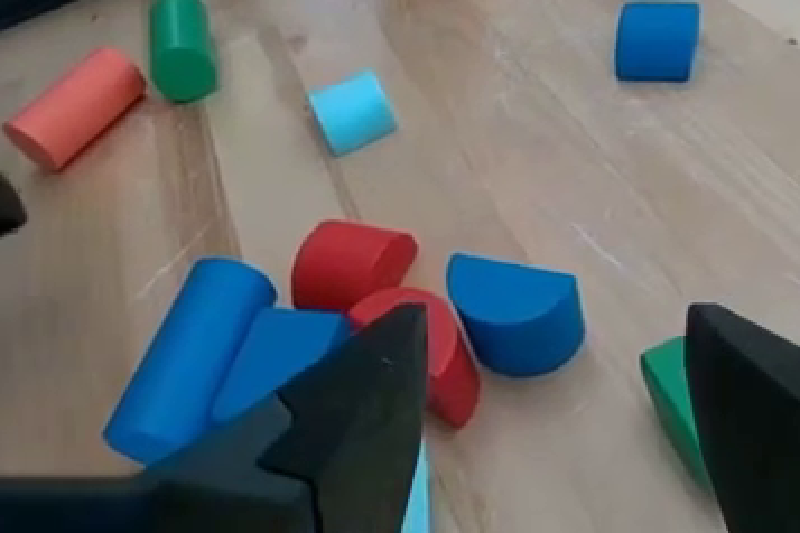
**Which side of the orange cylinder @ (x=79, y=106) needs a block so the blue half-round can't slide sideways into it, left or right, from the camera's view?**
right

**Would turning the camera right swing it toward or away from the green cylinder @ (x=180, y=45)?**
away from

**Mirror this picture across its vertical midline: is the green block @ (x=668, y=401) now left or right of centre?**
left

**For a person standing opposite the camera and facing it, which side of the blue half-round is the blue cylinder @ (x=189, y=354) on from their point of view, right or left?**
right

**Is the orange cylinder @ (x=79, y=106)'s pixel column index in the image higher than the blue block @ (x=657, y=36)'s?**
no

**A scan reads the image's pixels row by row starting from the bottom. Which does it reach first, the blue cylinder @ (x=189, y=354) or the green cylinder @ (x=180, y=45)?**
the blue cylinder

